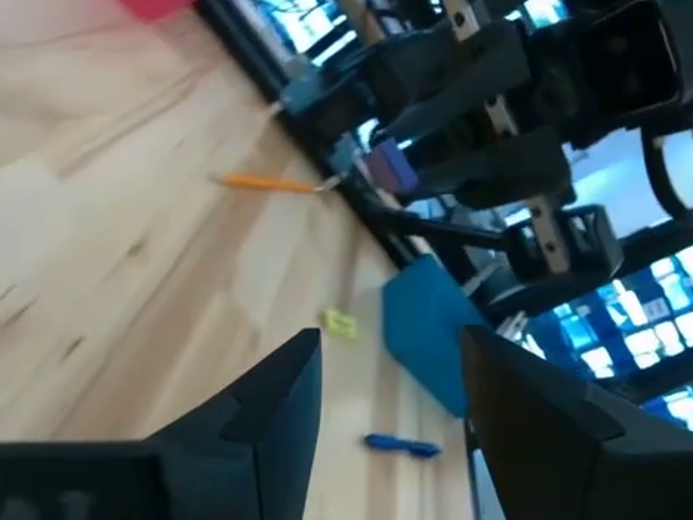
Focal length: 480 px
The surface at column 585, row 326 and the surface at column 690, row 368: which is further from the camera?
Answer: surface at column 585, row 326
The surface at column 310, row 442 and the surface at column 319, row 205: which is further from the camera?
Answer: surface at column 319, row 205
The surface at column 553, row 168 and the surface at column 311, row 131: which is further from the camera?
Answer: surface at column 311, row 131
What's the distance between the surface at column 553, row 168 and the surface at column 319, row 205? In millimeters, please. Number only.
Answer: 343
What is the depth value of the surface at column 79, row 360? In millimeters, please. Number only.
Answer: 219
